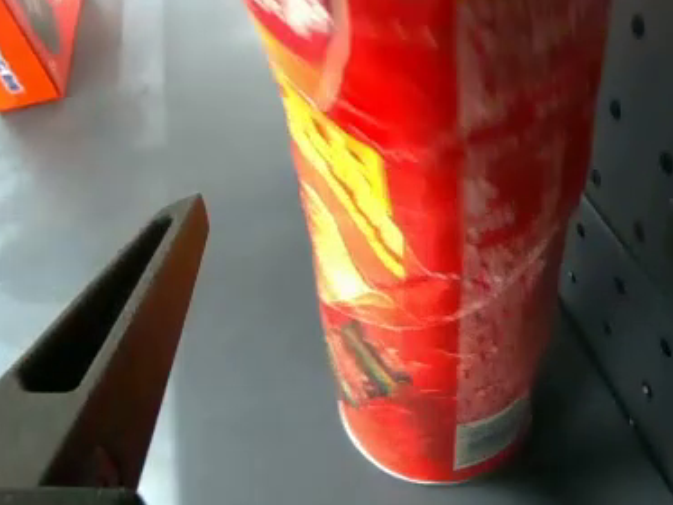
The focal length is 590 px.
Q: Camera distance of point [522, 253]? No need to be exact. Tell me briefly.
A: It's 11 cm away.
Q: Which one is more in the foreground, point [672, 125] or point [426, 22]? Tell me briefly.
A: That would be point [426, 22].
Q: For the log: distance between point [175, 172] and point [361, 105]? No need to be exact. Tell me briefly.
A: About 26 cm.
Q: Point [491, 208] is how far from the camera? No need to be exact. Tell me briefly.
A: Looks like 10 cm.
